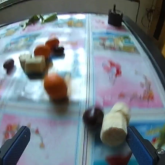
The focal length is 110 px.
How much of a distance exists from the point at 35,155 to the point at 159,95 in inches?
8.91

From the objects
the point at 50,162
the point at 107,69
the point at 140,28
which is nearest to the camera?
the point at 50,162

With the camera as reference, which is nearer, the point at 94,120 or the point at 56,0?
the point at 94,120

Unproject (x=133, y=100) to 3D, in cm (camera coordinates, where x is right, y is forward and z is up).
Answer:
(8.3, 16.9, -2.8)

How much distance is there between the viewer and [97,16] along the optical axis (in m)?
0.474

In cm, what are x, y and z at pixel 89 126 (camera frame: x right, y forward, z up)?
(0.9, 12.7, -5.1)

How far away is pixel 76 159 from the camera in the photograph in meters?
0.111

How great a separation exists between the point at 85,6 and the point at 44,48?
1.094 metres

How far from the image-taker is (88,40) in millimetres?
300

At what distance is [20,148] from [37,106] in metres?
0.092

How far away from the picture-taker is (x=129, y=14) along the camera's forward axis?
1.041 metres

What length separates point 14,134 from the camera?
128 mm

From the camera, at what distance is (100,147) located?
121 millimetres

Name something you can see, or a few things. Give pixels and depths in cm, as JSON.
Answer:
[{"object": "fruit-print cloth", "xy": [124, 84], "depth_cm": 19.1}, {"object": "dark fruit", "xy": [93, 117], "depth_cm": 12.6}, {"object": "pale chunk", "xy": [114, 126], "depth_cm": 9.8}]

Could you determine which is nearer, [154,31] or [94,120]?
[94,120]

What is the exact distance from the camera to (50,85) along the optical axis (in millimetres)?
150

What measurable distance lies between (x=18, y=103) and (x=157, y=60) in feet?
1.060

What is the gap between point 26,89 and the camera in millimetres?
183
